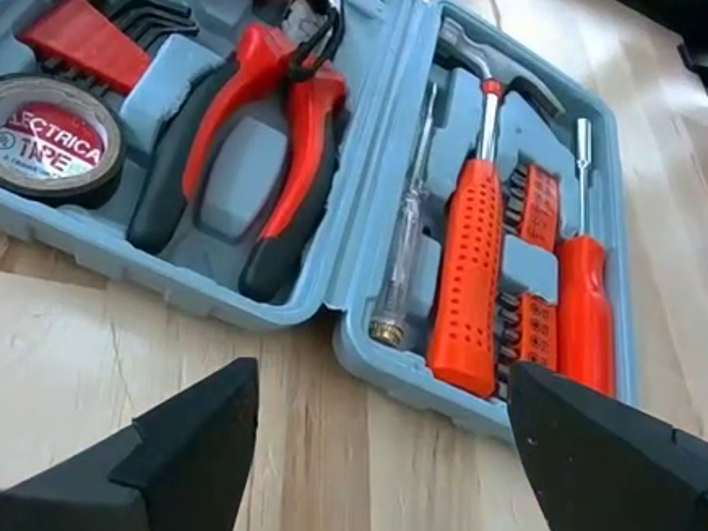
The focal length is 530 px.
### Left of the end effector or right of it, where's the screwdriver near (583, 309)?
right

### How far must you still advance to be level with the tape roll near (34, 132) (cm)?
~6.4 centimeters

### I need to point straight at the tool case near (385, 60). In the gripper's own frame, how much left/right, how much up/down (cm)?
1.2 centimeters right, 7.2 centimeters up

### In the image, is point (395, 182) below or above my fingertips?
above

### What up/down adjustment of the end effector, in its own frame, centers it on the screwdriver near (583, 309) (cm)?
2.3 centimeters down

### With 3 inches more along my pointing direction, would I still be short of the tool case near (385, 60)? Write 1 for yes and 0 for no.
1

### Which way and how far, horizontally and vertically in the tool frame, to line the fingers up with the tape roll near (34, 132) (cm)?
9.9 centimeters left, 4.7 centimeters up

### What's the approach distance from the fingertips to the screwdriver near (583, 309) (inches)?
~3.9 inches

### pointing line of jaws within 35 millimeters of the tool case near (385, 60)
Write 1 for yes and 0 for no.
0

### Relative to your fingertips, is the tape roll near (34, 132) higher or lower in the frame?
higher

